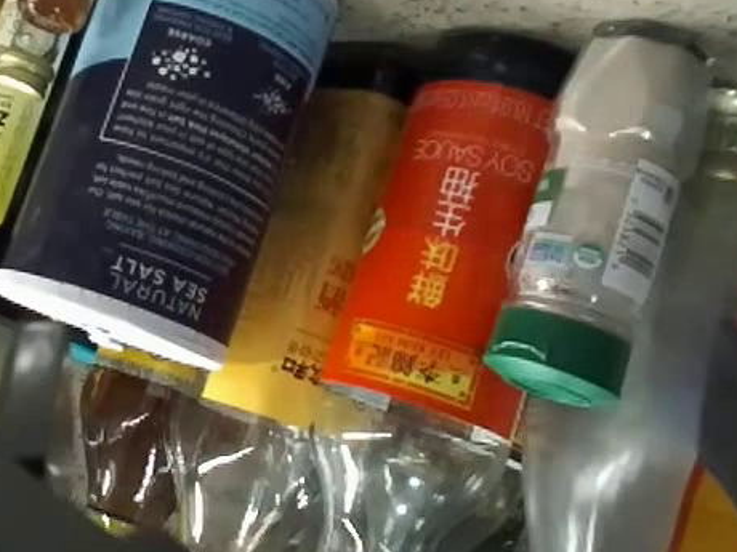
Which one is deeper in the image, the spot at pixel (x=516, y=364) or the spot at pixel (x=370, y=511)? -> spot at pixel (x=370, y=511)
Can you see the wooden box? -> No.
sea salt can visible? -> Yes.
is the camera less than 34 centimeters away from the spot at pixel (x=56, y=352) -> Yes.
